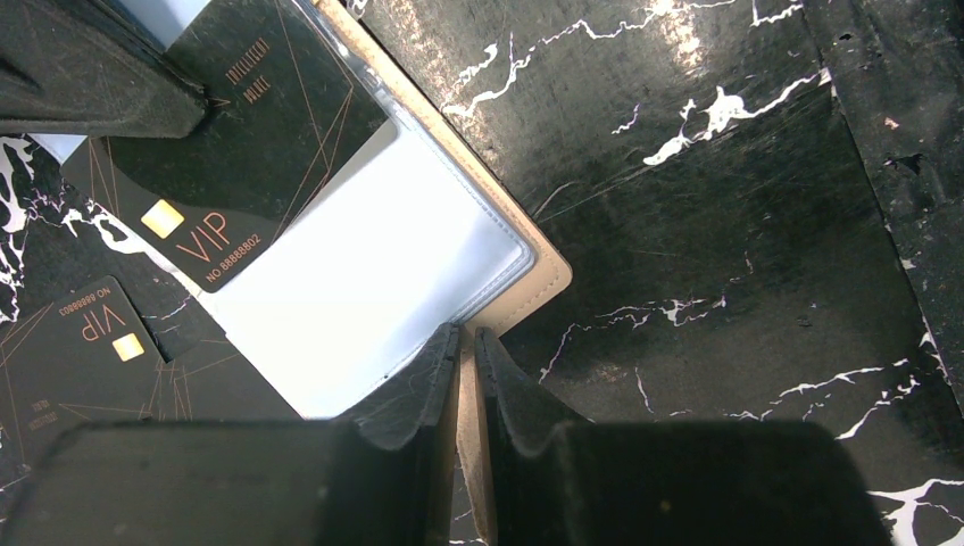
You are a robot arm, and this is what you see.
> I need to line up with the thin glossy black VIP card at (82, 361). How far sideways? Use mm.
left 150
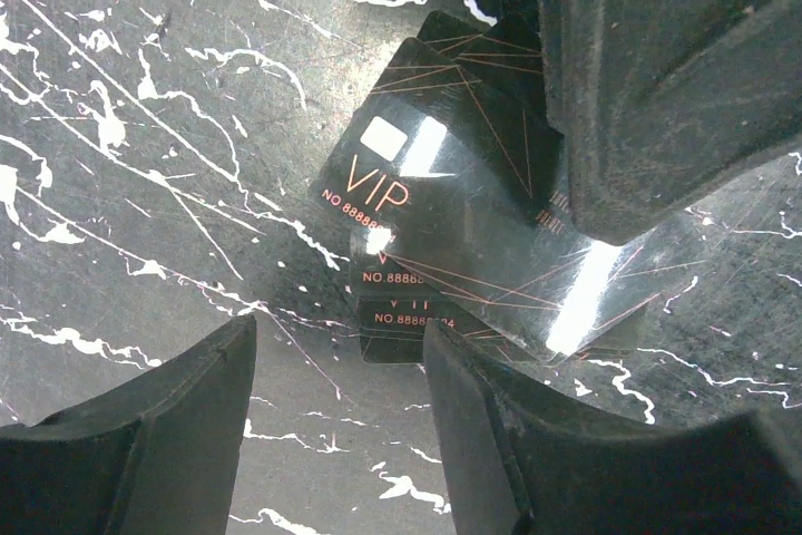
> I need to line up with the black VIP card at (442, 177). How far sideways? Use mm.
right 32
